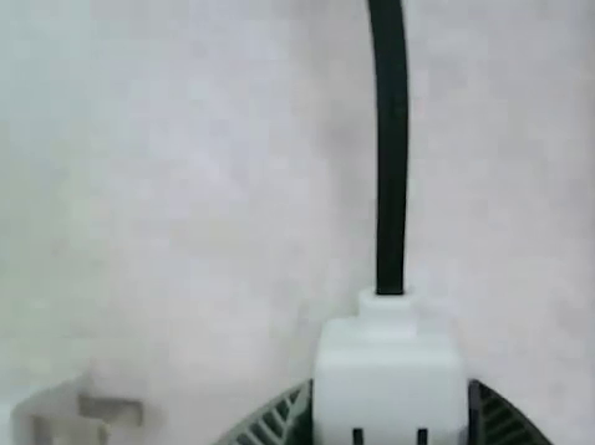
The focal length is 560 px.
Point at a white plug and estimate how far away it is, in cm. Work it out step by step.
Position in the image: (388, 378)
Endpoints: (314, 424), (467, 424)
Span in pixels = 467 − 314 = 153 px
Real span ≈ 2.8 cm
Distance from the camera = focal length × real span ÷ span in pixels = 560 × 2.8 ÷ 153 = 10.2 cm
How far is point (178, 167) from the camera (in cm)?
11.1
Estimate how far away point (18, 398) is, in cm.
11.3
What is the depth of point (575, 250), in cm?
11.2
